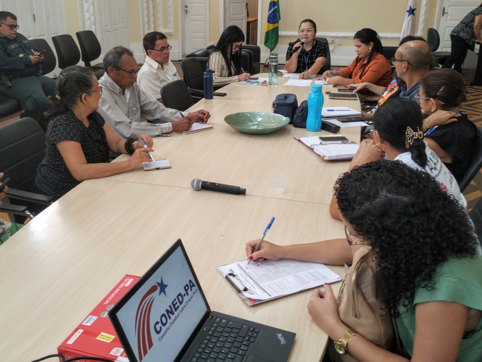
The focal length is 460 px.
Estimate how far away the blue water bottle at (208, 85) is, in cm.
377.4
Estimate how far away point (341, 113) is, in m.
3.289
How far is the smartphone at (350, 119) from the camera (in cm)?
307.9
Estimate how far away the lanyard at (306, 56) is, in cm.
511.0
